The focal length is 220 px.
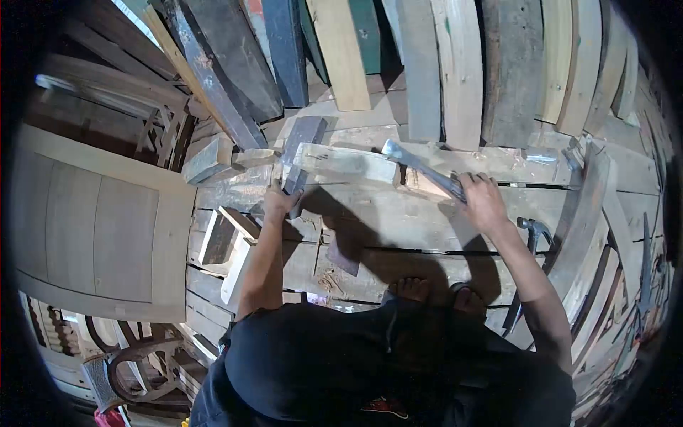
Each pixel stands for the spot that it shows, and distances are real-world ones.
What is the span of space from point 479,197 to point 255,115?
2.464 ft

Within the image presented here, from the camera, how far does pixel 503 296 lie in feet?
1.461

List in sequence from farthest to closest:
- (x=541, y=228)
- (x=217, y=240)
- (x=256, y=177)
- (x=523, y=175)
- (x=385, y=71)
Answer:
(x=256, y=177) → (x=217, y=240) → (x=385, y=71) → (x=523, y=175) → (x=541, y=228)

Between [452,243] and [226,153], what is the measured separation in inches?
32.26

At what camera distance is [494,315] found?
448 mm

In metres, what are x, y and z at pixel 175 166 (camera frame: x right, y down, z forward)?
(-0.975, -0.256, 0.945)

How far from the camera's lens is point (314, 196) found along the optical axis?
681 millimetres

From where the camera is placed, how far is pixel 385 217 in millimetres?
596

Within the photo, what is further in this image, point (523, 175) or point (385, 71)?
point (385, 71)

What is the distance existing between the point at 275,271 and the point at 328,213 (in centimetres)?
28.7

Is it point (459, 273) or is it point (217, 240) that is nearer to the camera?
point (459, 273)

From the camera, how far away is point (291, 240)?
2.257 ft

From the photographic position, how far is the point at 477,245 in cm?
49.8

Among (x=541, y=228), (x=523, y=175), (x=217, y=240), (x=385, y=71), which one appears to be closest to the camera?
(x=541, y=228)

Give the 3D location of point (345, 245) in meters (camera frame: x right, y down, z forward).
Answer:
(-0.002, 0.096, 0.621)

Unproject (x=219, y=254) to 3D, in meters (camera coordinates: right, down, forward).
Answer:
(-0.483, 0.164, 0.722)

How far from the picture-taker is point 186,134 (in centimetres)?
100.1

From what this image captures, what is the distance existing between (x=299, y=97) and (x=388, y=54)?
0.342 m

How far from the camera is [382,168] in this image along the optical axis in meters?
0.510

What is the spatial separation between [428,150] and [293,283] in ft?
1.884

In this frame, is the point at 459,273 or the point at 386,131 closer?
the point at 459,273

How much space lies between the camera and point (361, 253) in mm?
604

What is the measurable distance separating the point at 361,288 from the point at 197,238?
0.823m
